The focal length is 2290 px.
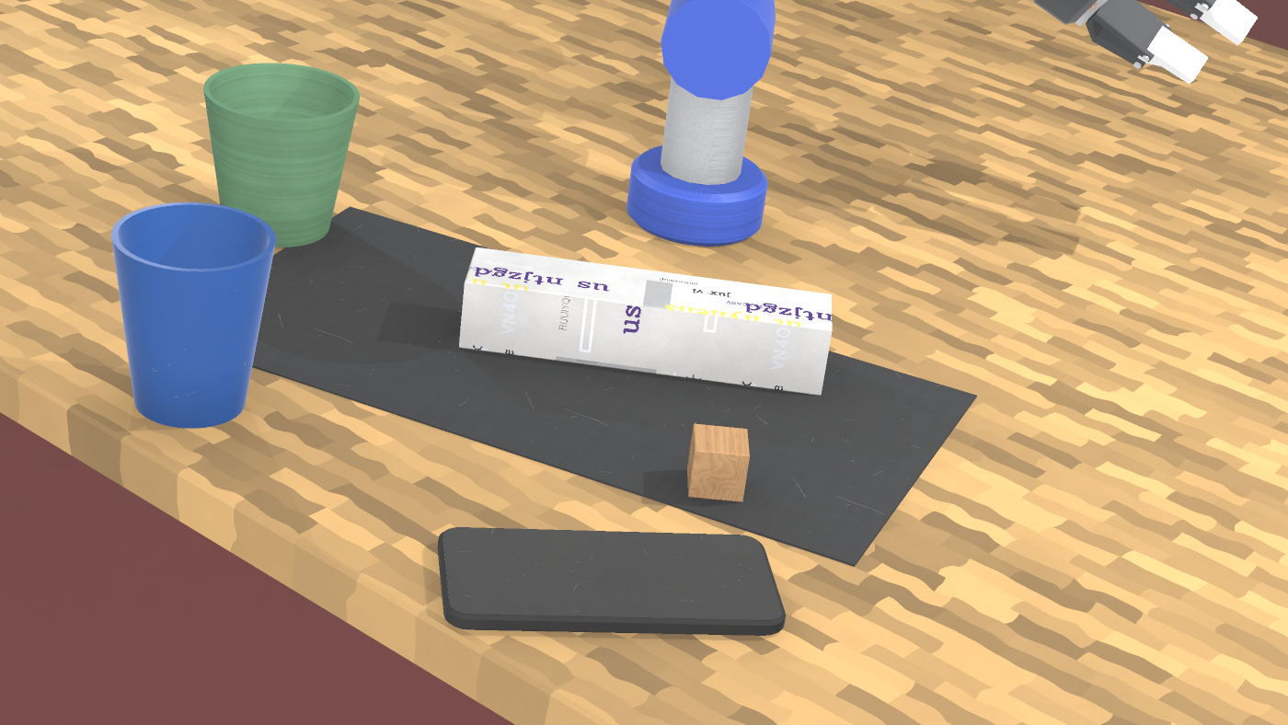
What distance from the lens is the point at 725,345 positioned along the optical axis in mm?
1231

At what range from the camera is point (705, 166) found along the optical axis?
1389mm

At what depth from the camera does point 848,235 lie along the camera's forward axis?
143.7cm

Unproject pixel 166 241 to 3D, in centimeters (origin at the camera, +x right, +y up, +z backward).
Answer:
(-23.9, 6.1, -115.1)

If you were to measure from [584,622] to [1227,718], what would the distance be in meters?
0.29

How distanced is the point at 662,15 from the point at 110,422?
0.75 m

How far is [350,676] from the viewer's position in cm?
247.4

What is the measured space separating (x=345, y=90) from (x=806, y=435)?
0.35 m

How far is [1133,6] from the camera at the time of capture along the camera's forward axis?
1.38 m

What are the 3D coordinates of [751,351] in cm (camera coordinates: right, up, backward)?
(5.8, 0.6, -123.1)

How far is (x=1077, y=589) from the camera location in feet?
3.61

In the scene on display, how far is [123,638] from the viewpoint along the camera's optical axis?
2.49 meters

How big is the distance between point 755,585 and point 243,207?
16.86 inches

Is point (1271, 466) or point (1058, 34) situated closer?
point (1271, 466)

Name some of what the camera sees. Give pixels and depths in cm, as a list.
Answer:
- cube [718,463]: 112.2 cm
- cup [281,152]: 128.8 cm

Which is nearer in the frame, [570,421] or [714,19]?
[570,421]

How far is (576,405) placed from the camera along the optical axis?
3.940ft
